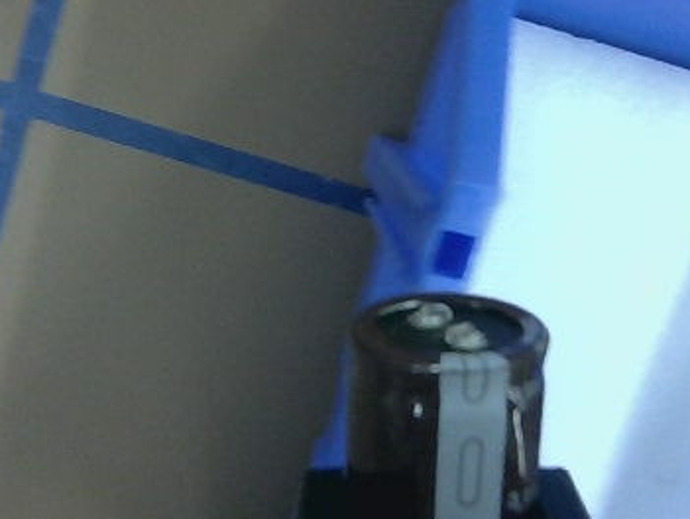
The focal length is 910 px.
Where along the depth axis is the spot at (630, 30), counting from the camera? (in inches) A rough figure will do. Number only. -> 12
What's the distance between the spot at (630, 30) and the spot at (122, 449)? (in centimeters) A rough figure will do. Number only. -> 25
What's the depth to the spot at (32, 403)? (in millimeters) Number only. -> 356
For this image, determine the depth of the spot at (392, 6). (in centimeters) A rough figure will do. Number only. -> 32
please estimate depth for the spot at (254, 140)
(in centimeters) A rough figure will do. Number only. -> 33
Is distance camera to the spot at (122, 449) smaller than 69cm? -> Yes.
